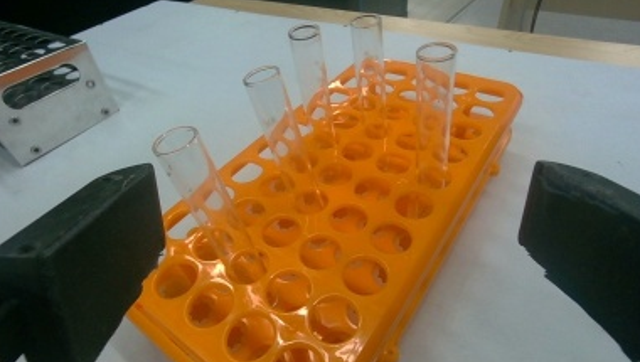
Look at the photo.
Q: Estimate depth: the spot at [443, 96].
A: Roughly 14.8 cm from the viewpoint.
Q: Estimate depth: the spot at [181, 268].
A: Roughly 16.2 cm from the viewpoint.
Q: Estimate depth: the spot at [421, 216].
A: Roughly 17.3 cm from the viewpoint.
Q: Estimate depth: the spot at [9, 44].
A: Roughly 33.4 cm from the viewpoint.
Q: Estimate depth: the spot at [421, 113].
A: Roughly 15.8 cm from the viewpoint.
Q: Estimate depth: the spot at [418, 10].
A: Roughly 235.9 cm from the viewpoint.
